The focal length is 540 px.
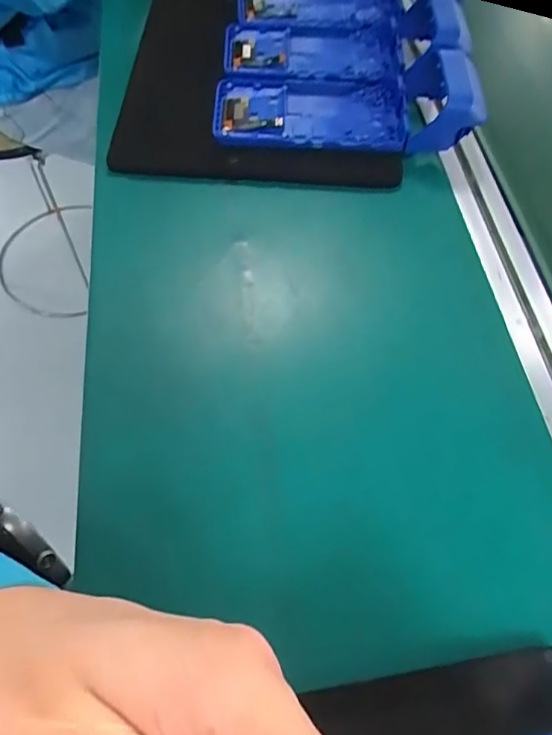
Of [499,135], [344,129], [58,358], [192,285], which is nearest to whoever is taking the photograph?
[192,285]

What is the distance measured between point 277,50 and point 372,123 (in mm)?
142

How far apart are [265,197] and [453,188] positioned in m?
0.16

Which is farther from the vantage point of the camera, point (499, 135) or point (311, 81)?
point (499, 135)

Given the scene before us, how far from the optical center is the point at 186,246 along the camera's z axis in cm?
43.0

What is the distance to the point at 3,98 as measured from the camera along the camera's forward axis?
0.85 metres

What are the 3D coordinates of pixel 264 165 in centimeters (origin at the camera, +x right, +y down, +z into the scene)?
(-1.0, -17.1, 45.7)

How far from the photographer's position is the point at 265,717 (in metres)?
0.12

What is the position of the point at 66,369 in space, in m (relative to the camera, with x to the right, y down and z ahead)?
(-0.637, 0.006, 1.639)

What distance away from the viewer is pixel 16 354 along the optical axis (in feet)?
5.35

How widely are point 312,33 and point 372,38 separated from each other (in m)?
0.06

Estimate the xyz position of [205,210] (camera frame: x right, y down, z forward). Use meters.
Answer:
(-0.058, -0.129, 0.442)

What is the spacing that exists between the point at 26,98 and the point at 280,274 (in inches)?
26.07

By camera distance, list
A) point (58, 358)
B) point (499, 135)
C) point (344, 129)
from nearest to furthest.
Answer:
point (344, 129) < point (499, 135) < point (58, 358)

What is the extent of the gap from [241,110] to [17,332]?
51.02 inches

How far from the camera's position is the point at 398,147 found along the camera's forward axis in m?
0.47

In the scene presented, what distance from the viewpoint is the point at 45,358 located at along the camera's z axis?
1615mm

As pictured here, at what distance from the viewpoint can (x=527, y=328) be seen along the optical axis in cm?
39.8

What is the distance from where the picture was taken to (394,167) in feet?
1.52

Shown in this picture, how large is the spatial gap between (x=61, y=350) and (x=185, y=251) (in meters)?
1.26

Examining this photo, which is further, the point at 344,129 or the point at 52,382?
the point at 52,382

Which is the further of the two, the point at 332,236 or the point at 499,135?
the point at 499,135

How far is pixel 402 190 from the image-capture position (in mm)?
455
